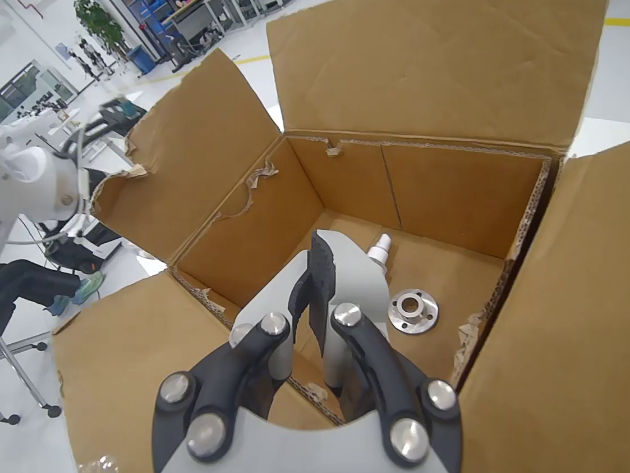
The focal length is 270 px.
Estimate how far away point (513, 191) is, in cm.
22.5
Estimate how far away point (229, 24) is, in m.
4.343
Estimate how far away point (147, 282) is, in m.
0.259
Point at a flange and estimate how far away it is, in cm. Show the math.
Position in the image: (413, 310)
Edge pixels: (413, 289), (413, 334)
Apparent size = 334 - 289 = 45 px
True size ≈ 5.3 cm
Distance from the camera = focal length × true size / apparent size = 270 × 5.3 / 45 = 31.8 cm
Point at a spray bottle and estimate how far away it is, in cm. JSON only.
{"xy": [380, 245], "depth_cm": 36.2}
